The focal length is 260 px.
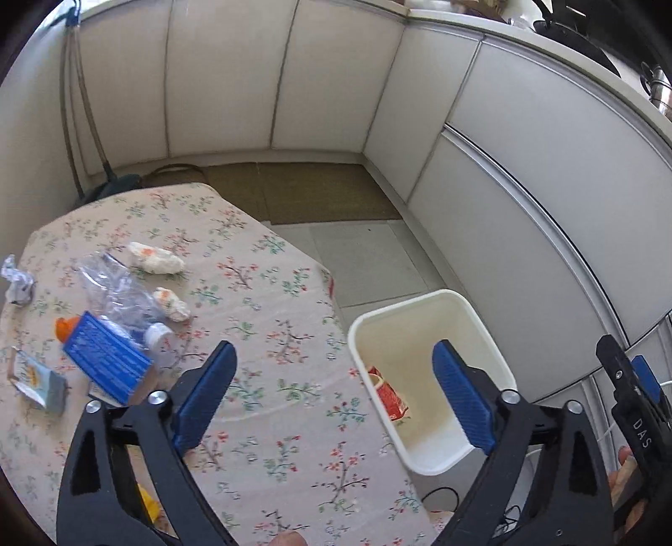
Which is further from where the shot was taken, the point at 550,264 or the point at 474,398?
the point at 550,264

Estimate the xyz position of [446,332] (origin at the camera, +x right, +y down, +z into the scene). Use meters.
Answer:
(0.193, 0.102, 0.416)

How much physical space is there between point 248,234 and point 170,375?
9.04 inches

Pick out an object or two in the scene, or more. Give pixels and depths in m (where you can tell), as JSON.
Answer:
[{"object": "white bin", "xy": [471, 311], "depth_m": 0.370}, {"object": "small carton", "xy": [38, 380]}, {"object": "crushed clear bottle", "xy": [122, 294]}, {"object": "yellow wrapper", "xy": [149, 508]}, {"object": "brown mat", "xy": [303, 189], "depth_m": 0.907}, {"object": "foil wad", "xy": [17, 282]}]

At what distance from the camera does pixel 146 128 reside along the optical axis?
61.0 cm

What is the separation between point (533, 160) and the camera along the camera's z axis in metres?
0.393

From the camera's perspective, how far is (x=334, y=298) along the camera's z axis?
2.140 feet

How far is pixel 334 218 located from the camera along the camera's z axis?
844 mm

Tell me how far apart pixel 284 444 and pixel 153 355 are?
0.152m

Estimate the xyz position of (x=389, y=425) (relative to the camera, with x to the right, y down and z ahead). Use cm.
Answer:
(5.8, 16.1, 23.8)

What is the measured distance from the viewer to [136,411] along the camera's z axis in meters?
0.055

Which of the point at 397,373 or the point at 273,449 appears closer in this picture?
the point at 273,449

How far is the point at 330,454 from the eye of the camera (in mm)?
211

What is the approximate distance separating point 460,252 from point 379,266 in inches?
9.42

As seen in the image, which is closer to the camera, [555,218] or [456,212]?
[555,218]

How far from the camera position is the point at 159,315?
0.221m

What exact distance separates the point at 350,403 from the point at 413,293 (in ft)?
1.722

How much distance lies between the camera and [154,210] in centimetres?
33.8
